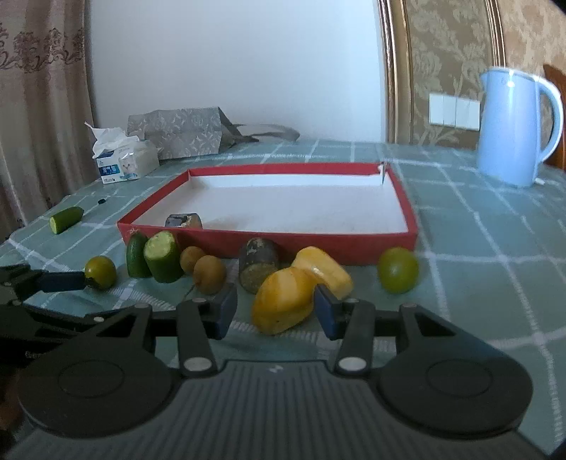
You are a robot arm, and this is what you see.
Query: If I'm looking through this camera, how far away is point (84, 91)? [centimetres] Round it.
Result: roughly 89 cm
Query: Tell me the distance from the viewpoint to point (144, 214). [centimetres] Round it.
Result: roughly 32 cm
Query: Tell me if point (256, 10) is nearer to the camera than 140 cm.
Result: yes
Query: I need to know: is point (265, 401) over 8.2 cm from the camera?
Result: no
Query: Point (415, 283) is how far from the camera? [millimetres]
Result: roughly 196 mm
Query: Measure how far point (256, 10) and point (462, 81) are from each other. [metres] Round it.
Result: roughly 0.68 m
